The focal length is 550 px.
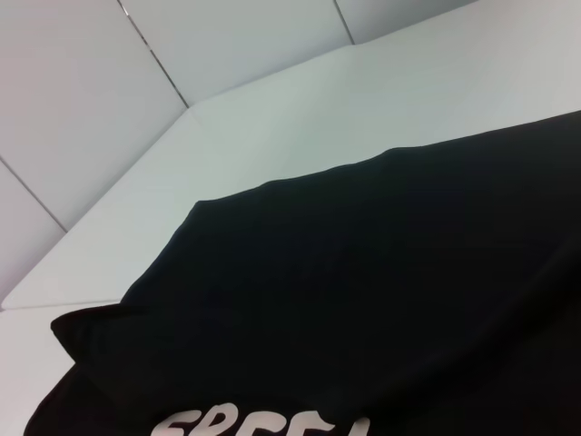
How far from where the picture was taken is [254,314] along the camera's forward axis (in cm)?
47.6

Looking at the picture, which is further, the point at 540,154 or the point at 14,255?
the point at 14,255

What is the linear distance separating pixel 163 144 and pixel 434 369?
835 mm

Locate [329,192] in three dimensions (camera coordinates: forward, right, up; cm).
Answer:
(58.0, 3.5, 2.9)

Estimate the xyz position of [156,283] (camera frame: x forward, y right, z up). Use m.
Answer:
(0.605, -0.152, -0.070)

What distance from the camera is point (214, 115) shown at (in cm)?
104.4

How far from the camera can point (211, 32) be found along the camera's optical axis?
3.448ft

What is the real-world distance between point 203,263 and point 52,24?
24.55 inches

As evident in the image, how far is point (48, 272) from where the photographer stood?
826 millimetres

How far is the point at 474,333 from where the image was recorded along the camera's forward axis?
343 mm

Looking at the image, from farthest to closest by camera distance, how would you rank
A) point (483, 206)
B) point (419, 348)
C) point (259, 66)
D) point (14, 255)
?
point (259, 66), point (14, 255), point (483, 206), point (419, 348)

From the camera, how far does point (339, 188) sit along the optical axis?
574mm

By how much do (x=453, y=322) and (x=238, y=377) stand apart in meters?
0.168

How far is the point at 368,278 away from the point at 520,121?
21.8 cm

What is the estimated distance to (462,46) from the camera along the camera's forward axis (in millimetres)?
721

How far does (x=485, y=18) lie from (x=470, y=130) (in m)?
0.297

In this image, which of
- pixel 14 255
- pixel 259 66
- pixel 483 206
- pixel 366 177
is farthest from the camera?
pixel 259 66

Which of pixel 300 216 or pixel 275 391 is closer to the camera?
pixel 275 391

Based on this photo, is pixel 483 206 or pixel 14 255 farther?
pixel 14 255

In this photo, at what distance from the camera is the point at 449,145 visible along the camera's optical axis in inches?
20.80

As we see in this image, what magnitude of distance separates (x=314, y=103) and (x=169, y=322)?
43.2 cm

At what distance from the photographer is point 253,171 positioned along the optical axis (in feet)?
2.419

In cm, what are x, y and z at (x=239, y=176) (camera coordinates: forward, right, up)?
(74.8, -7.7, 5.9)
